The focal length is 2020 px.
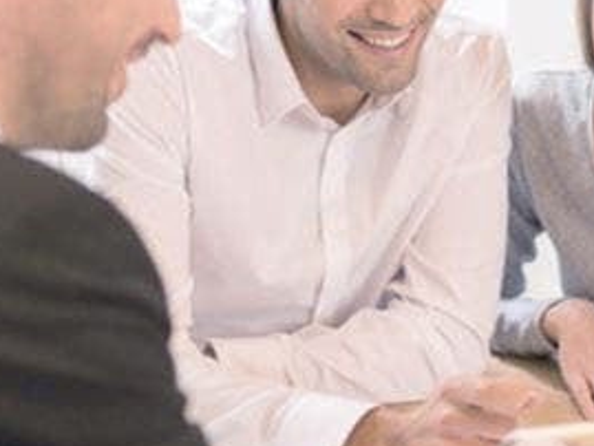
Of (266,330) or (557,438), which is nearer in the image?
(557,438)

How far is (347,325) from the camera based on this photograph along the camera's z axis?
2.26 metres

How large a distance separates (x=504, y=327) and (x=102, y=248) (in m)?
1.39

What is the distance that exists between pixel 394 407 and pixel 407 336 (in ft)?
0.98

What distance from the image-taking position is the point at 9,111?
4.01ft

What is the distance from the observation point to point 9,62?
1214mm

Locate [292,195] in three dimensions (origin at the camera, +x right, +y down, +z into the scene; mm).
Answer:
(-4, -31, 2274)

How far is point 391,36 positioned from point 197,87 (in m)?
0.22

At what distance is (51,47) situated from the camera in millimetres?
1224

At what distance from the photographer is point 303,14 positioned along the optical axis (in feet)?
7.28

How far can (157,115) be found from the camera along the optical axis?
2.20m

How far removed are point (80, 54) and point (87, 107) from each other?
0.14 ft

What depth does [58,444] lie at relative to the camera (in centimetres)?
105

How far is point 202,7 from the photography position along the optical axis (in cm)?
235

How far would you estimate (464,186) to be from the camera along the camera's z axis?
2336 mm

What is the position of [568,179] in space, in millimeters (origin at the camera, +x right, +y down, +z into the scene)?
(340, -54, 2526)

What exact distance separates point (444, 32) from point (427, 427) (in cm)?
71

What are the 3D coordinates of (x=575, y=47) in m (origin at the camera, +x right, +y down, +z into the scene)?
(0.56, -0.35, 4.03)

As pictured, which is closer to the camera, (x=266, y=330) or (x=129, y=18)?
(x=129, y=18)

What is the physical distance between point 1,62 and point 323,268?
1110 millimetres
